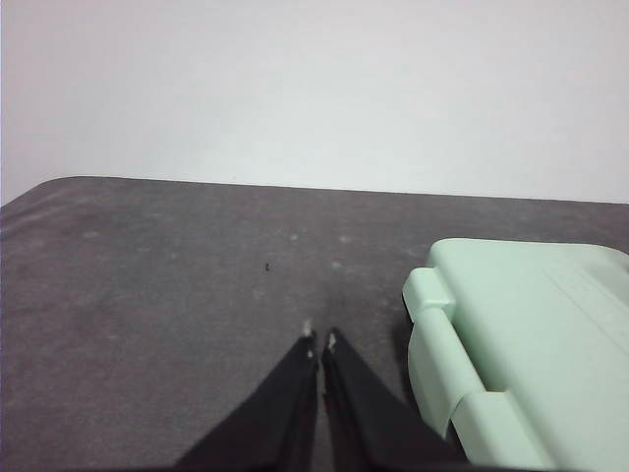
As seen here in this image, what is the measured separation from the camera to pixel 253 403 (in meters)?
0.083

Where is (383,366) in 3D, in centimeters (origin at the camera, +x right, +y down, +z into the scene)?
(4.8, 10.1, 34.8)

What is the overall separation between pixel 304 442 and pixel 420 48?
653 mm

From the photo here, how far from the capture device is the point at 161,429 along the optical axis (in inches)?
11.03

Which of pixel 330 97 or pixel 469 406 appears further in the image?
pixel 330 97

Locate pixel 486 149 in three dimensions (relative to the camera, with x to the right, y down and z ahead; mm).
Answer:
(264, -139, 721)

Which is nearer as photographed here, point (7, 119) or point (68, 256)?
point (68, 256)

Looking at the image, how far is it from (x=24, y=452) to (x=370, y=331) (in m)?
0.254

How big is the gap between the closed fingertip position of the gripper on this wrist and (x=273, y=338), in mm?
255

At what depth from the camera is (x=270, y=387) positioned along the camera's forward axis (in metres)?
0.088

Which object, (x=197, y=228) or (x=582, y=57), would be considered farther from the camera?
(x=582, y=57)

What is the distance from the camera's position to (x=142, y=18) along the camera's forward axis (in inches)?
24.00

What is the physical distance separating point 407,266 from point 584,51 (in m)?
0.449

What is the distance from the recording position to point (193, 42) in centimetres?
62.7

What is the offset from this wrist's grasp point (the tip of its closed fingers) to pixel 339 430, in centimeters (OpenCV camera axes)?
(0.3, 1.0, -3.1)

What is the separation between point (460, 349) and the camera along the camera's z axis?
0.256 meters

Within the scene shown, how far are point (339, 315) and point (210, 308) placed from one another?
116 millimetres

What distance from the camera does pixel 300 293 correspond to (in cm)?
43.6

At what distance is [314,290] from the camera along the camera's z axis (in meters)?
0.442

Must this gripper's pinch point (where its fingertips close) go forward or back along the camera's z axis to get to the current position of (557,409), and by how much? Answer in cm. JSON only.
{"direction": "forward", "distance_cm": 7.6}

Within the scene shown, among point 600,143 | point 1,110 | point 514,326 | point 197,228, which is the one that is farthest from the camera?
point 600,143

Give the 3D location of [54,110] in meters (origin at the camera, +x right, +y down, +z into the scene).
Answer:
(-0.391, -0.184, 0.657)

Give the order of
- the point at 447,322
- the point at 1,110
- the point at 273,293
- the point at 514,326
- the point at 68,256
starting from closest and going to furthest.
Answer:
the point at 514,326
the point at 447,322
the point at 273,293
the point at 68,256
the point at 1,110

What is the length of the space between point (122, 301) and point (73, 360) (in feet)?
0.259

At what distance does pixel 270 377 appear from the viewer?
0.304 feet

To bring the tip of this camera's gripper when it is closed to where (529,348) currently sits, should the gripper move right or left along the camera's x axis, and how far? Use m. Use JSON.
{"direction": "right", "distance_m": 0.109}

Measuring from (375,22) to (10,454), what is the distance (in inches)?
24.42
